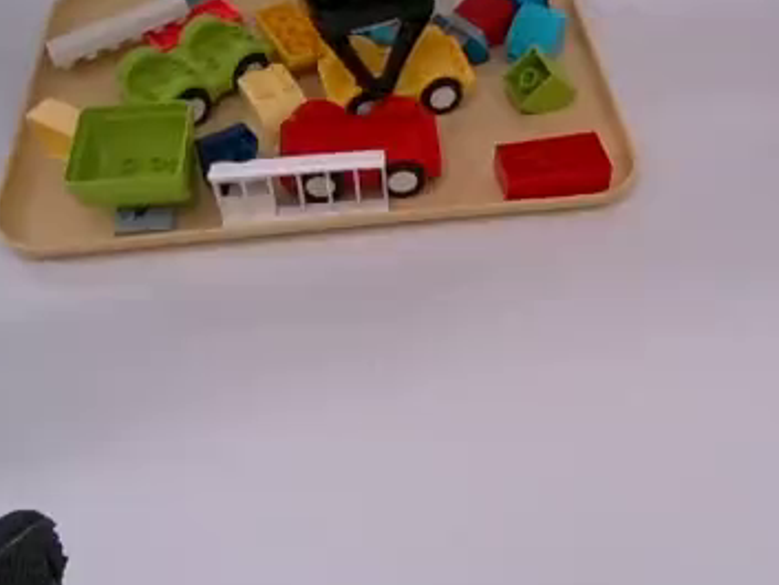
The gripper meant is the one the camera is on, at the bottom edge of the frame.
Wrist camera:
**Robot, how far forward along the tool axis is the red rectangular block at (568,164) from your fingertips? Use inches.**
16 in

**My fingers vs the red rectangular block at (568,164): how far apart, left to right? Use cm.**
Right 5 cm

